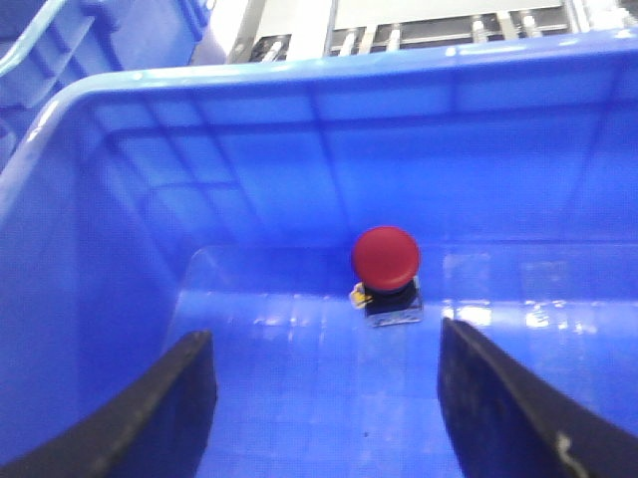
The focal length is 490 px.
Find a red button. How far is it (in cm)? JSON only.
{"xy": [386, 256], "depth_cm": 26.2}
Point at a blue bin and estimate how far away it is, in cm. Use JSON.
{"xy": [177, 201], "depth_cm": 33.1}
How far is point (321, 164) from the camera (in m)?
0.282
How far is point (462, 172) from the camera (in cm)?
27.3
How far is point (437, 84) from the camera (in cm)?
22.4
